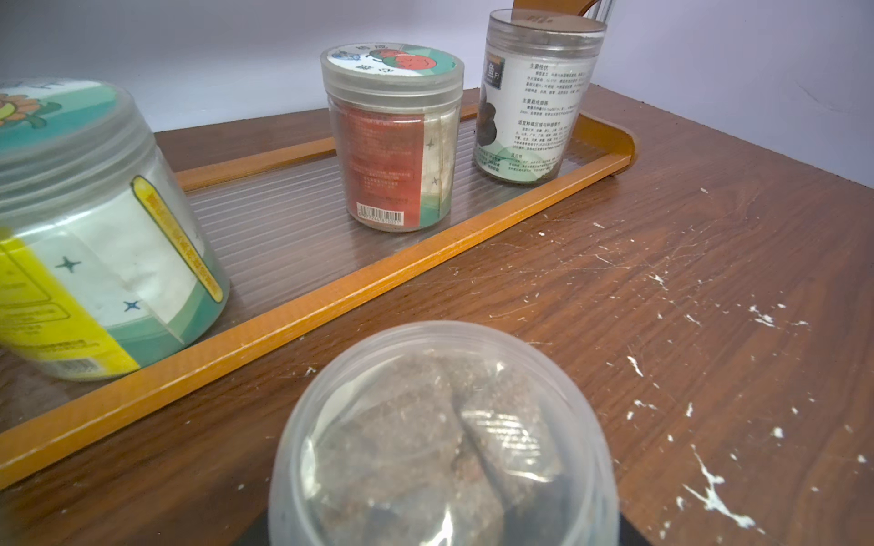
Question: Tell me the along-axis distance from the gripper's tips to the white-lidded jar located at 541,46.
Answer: about 0.194 m

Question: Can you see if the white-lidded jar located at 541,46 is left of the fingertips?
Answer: no

